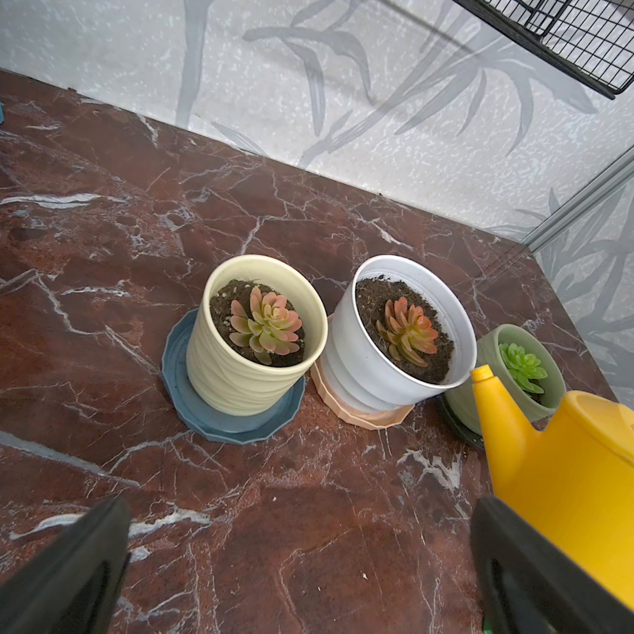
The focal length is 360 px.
[request] how far ahead along the gripper direction is the succulent near column 409, row 331
[reply] About 22 cm
[request] Robot, how far forward along the tool axis is the white pot near column 240, row 386 from your fingertips?
[reply] About 15 cm
[request] How far does the watering can lie from the point of view of this shot?
[reply] About 19 cm
[request] You're trying to reach the succulent near column 409, row 331. Move left or right?
[reply] Right
[request] How far sideways must you move the gripper to be aligned with the white pot near column 240, row 386?
[reply] Left by 4 cm
[request] My fingers vs the watering can: how far apart, left to right?
[reply] Right by 18 cm
